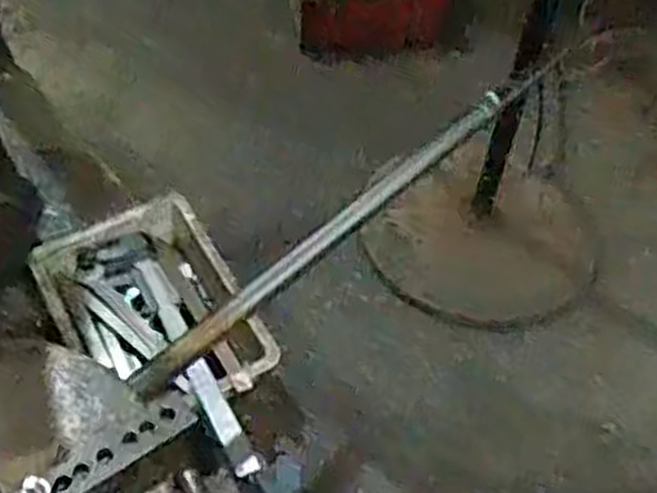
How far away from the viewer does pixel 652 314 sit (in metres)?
1.648

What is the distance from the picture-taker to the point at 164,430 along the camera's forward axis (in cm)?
43.1

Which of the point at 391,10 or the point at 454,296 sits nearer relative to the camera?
the point at 454,296

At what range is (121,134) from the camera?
1.995 m

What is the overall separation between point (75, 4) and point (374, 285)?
1.043 meters

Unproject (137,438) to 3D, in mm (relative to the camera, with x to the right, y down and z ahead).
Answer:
(-94, 95, 425)

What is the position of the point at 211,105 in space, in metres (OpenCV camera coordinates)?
(-0.292, -0.351, 2.141)

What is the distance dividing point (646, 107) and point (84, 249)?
1525mm

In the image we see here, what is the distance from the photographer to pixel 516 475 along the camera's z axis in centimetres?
146.9

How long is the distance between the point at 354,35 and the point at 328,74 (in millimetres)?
114

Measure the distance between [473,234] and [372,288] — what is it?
0.705 feet

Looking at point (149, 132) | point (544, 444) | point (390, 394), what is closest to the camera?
point (544, 444)

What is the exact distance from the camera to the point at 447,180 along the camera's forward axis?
1637mm

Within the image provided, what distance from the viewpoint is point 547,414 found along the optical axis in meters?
1.477

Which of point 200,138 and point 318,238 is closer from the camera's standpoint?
point 318,238

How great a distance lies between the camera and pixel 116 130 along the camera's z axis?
6.521ft

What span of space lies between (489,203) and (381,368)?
1.232 feet

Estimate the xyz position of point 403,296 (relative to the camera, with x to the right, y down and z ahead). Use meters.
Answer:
(0.142, 0.094, 1.641)

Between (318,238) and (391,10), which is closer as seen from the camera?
(318,238)

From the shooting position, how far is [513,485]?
1467 millimetres

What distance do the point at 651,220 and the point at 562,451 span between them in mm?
607

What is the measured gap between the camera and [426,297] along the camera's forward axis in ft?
5.365

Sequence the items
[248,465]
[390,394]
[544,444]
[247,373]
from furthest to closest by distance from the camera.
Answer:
[390,394], [544,444], [247,373], [248,465]
